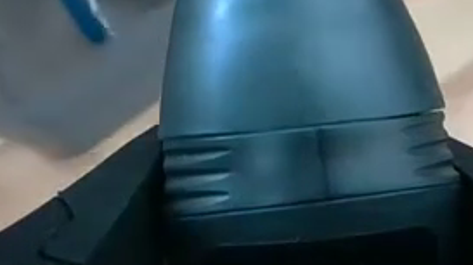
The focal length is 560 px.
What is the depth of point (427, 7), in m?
0.30
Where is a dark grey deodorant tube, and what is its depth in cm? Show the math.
Position in the image: (293, 109)
Endpoints: (164, 149), (448, 140)
Span in pixels = √((448 - 164)² + (149 - 140)²) = 284 px
Real span ≈ 4.2 cm
Depth = focal length · real span / span in pixels = 560 · 4.2 / 284 = 8.3 cm
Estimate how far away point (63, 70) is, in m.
0.29
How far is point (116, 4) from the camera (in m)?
0.30
